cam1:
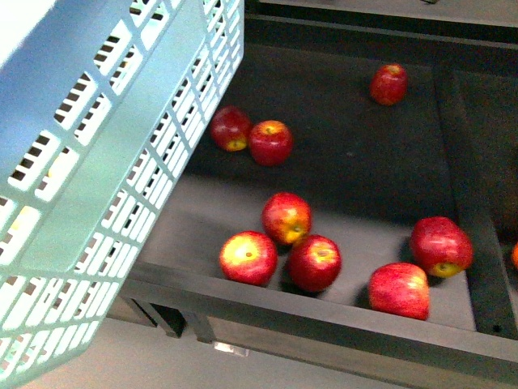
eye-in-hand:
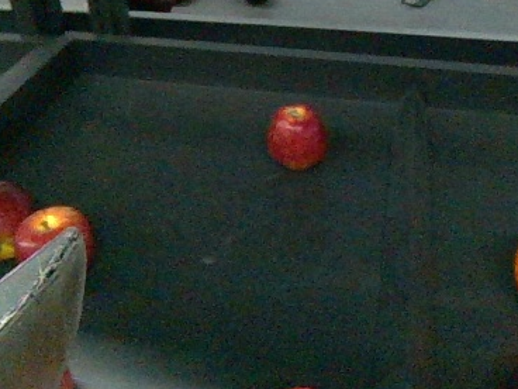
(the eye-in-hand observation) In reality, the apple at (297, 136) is 81 mm wide.
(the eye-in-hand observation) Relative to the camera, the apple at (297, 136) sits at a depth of 731 mm.
